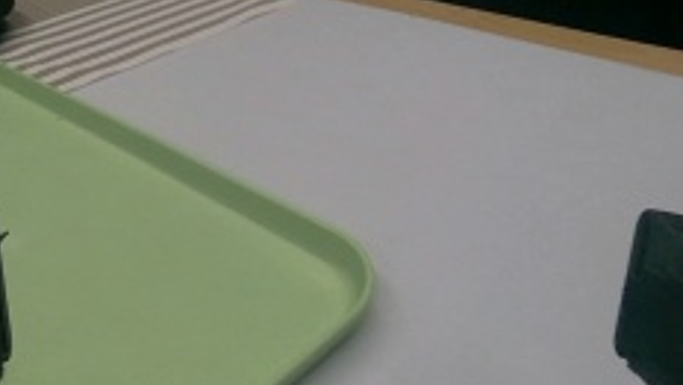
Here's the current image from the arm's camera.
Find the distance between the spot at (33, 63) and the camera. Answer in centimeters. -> 43 centimeters
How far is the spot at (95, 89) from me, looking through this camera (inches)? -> 16 inches
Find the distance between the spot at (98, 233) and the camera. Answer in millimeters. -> 268 millimeters
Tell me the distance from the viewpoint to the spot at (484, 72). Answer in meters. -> 0.43 meters
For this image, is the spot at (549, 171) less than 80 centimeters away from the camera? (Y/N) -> Y
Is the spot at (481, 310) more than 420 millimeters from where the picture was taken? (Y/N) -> N
